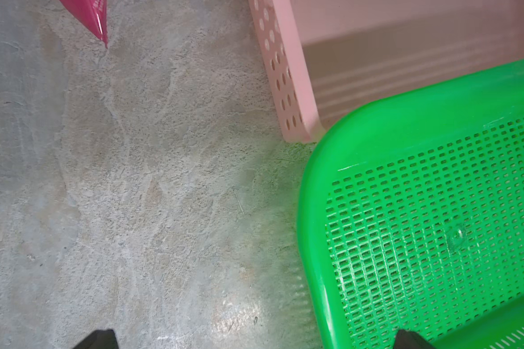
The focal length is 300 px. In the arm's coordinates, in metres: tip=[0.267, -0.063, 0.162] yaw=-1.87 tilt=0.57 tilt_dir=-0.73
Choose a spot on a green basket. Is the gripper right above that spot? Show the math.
Green basket: at (498, 209)
Where the gripper would land: (211, 243)
Gap right in the image ≈ 0.287 m
Gap up in the image ≈ 0.017 m
Image right, in the arm's axes = (cos(yaw), sin(yaw)) = (cos(-1.87), sin(-1.87)) = (-0.295, -0.956)
Image up, in the arm's axes = (-sin(yaw), cos(yaw)) = (0.956, -0.295)
Move = gap right × image right + gap up × image up = 0.287 × (-0.295, -0.956) + 0.017 × (0.956, -0.295) = (-0.068, -0.279) m
Target = tip + move = (0.267, -0.063) + (-0.068, -0.279) = (0.199, -0.342) m
Distance to move = √((-0.068)² + (-0.279)²) = 0.287 m
Lined up (within 0.02 m)? 0.287 ≥ 0.02, so no
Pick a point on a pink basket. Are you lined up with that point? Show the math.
Pink basket: at (373, 23)
Where the gripper would land: (211, 243)
Gap right in the image ≈ 0.146 m
Gap up in the image ≈ 0.180 m
Image right, in the arm's axes = (cos(yaw), sin(yaw)) = (cos(-1.87), sin(-1.87)) = (-0.295, -0.956)
Image up, in the arm's axes = (-sin(yaw), cos(yaw)) = (0.956, -0.295)
Move = gap right × image right + gap up × image up = 0.146 × (-0.295, -0.956) + 0.180 × (0.956, -0.295) = (0.129, -0.193) m
Target = tip + move = (0.267, -0.063) + (0.129, -0.193) = (0.396, -0.256) m
Distance to move = √(0.129² + (-0.193)²) = 0.232 m
Lined up (within 0.02 m)? 0.232 ≥ 0.02, so no
